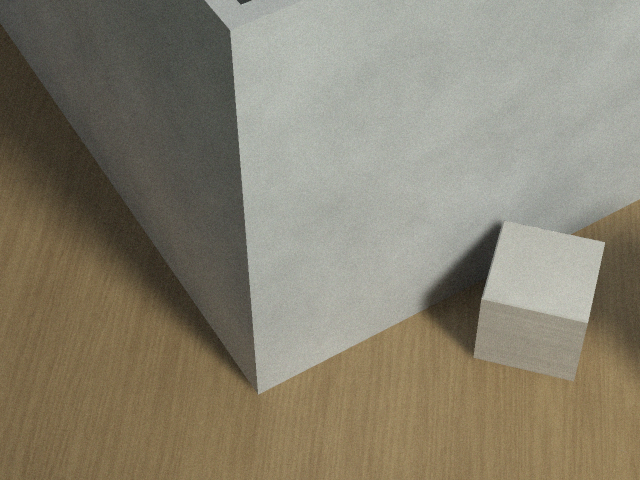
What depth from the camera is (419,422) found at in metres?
0.62

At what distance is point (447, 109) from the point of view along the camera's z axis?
561 mm

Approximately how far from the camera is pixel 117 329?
65.7 centimetres

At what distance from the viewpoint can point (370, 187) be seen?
569 mm

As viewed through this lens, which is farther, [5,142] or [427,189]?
[5,142]

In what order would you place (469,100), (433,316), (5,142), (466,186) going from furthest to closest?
1. (5,142)
2. (433,316)
3. (466,186)
4. (469,100)

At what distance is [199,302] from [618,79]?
8.53 inches

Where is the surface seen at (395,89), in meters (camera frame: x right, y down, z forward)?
(0.029, -0.057, 0.534)

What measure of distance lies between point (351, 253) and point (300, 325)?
4.2 centimetres

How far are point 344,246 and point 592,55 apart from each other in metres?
0.13

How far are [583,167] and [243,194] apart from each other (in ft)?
0.65

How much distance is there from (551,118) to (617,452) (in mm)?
149

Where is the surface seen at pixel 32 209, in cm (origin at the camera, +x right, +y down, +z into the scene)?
(-14.5, -1.5, 70.4)

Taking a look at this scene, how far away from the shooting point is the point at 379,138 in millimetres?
550

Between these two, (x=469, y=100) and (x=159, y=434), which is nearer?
(x=469, y=100)

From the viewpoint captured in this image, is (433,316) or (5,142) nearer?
(433,316)

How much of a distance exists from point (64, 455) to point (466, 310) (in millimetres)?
197

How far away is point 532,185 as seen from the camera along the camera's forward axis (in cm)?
63.9

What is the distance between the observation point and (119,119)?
64.5 centimetres

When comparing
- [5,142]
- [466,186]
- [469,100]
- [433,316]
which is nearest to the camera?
[469,100]

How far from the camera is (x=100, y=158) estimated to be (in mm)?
713

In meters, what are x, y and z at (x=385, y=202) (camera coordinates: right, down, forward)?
(0.027, -0.016, 0.583)

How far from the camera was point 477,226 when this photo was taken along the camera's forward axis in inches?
25.08
